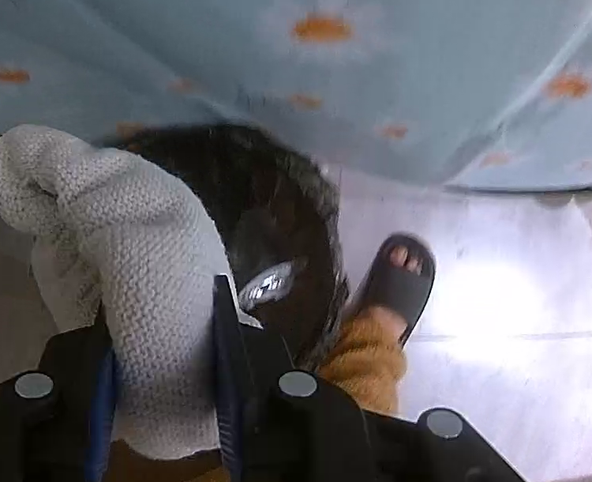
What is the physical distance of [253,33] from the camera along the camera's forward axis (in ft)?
0.587

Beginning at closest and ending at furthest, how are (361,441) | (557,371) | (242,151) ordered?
(361,441) → (242,151) → (557,371)

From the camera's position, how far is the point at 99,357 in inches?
3.27

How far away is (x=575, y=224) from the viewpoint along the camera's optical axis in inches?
34.68

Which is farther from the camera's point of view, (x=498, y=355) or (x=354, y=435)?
(x=498, y=355)

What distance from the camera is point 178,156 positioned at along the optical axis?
417 millimetres

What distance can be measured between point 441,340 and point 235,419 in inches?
35.42

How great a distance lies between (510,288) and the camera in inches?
35.31

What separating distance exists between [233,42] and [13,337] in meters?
1.027

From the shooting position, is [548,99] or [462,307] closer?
[548,99]

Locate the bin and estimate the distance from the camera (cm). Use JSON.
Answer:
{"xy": [286, 237], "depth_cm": 43.7}

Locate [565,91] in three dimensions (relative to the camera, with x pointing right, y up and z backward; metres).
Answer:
(0.142, 0.066, -0.210)

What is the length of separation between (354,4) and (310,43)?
0.130 feet

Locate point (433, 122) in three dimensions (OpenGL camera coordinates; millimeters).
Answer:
(87, 68, -284)

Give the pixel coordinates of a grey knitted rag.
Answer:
(120, 237)

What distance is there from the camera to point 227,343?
93mm

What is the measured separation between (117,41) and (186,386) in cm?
15.9

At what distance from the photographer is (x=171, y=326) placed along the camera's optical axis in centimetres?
9.4

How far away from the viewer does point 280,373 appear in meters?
0.087
